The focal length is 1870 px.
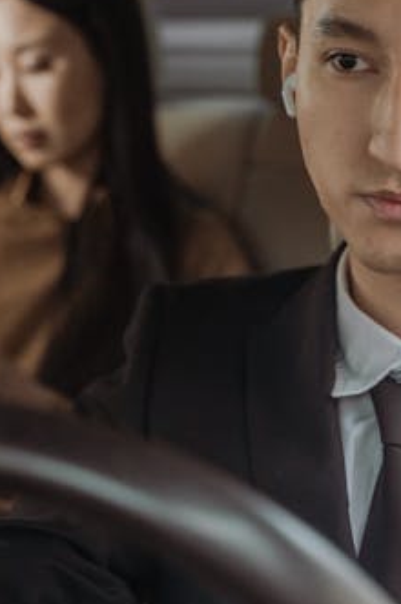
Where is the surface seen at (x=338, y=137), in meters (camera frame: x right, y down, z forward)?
(0.08, -0.09, 1.06)

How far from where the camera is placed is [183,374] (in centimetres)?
120

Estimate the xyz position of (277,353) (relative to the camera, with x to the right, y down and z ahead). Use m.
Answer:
(0.05, 0.03, 1.18)

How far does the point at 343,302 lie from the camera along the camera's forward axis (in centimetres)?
115

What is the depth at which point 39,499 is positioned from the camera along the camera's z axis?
77cm

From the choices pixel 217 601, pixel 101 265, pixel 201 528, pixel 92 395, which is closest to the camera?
pixel 201 528

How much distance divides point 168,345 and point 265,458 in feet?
0.50

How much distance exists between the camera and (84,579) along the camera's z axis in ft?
3.78

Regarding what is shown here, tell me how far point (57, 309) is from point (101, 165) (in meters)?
0.22

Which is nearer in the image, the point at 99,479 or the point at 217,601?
the point at 99,479

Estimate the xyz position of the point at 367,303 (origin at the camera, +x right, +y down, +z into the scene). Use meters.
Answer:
(0.10, 0.00, 1.14)

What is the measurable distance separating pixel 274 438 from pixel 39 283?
0.90 meters

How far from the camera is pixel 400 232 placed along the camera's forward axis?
1064mm

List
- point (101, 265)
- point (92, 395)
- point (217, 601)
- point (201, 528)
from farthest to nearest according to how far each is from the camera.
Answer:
point (101, 265) → point (92, 395) → point (217, 601) → point (201, 528)

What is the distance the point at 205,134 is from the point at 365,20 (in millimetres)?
865

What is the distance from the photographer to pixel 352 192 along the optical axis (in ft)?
3.48

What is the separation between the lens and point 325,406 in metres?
1.14

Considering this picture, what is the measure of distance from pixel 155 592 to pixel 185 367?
161 millimetres

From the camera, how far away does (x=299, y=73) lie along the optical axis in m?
1.10

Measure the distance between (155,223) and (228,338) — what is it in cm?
66

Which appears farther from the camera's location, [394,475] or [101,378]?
[101,378]

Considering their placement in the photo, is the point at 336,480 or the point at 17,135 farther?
the point at 17,135

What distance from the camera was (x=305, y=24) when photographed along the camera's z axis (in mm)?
1089
